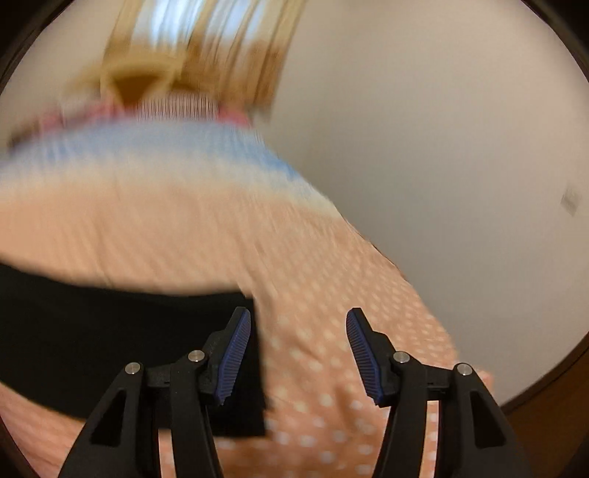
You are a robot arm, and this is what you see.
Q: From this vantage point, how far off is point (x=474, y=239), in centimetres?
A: approx. 79.6cm
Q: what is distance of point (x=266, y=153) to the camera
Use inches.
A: approx. 26.4in
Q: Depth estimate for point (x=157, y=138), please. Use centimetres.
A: approx. 54.7cm
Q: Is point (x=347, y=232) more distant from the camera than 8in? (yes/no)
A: yes
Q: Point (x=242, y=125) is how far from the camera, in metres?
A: approx. 1.036m
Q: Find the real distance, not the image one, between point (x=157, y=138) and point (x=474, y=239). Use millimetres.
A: approx. 1304mm
